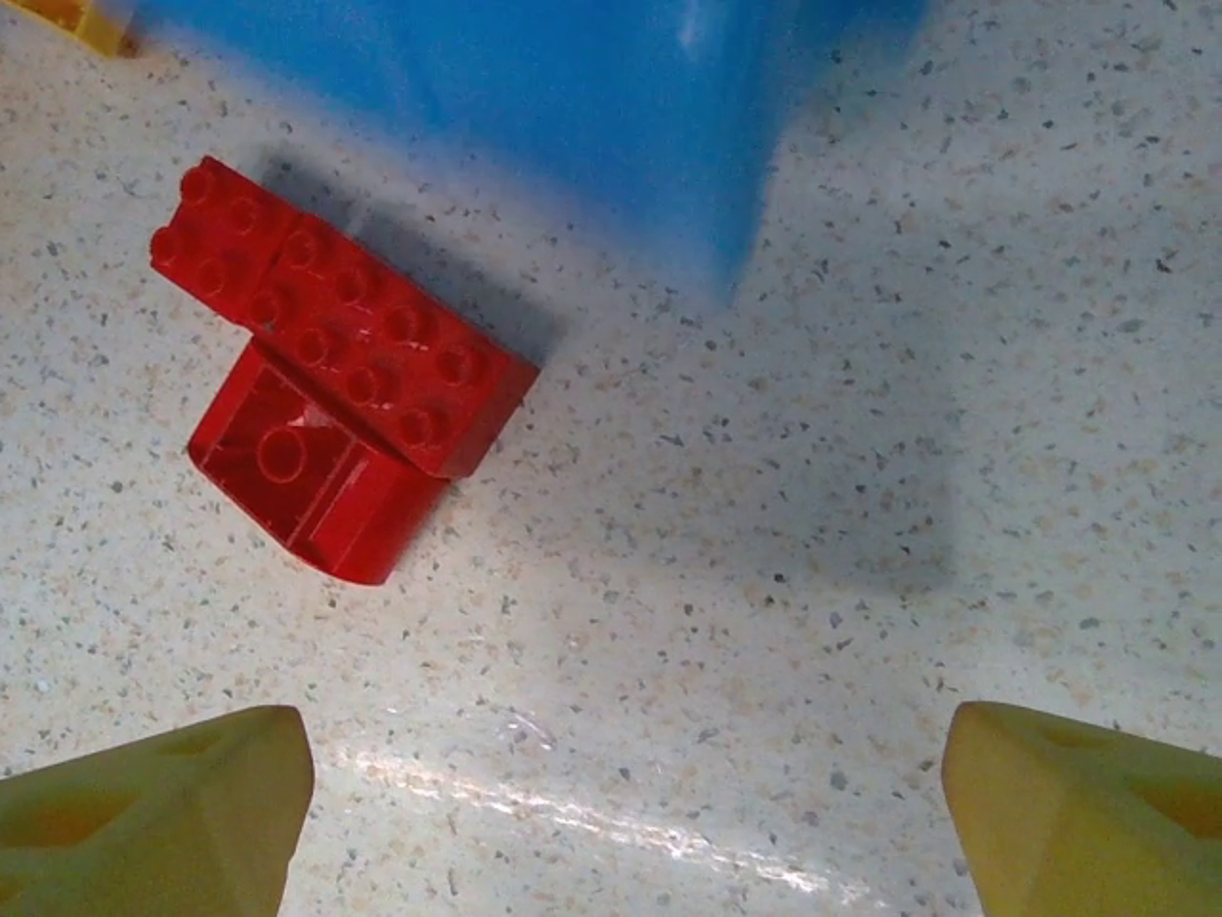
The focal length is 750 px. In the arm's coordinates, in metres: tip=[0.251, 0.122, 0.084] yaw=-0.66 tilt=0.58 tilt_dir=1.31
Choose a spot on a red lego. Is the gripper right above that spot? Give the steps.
Red lego: pixel (335, 392)
Spot straight below the gripper: (707, 646)
Gap right in the image ~ -0.081 m
Gap up in the image ~ 0.056 m
Image right, in the arm's axes = (cos(yaw), sin(yaw)) = (cos(-0.66), sin(-0.66)) = (0.790, -0.613)
Image up, in the arm's axes = (-sin(yaw), cos(yaw)) = (0.613, 0.790)
Move = gap right * image right + gap up * image up = -0.081 * (0.790, -0.613) + 0.056 * (0.613, 0.790) = (-0.030, 0.094) m
Target = tip + move = (0.251, 0.122) + (-0.030, 0.094) = (0.221, 0.216) m
Length of the move = sqrt((-0.030)**2 + 0.094**2) = 0.099 m
Lined up (within 0.02 m)? 0.099 >= 0.02, so no
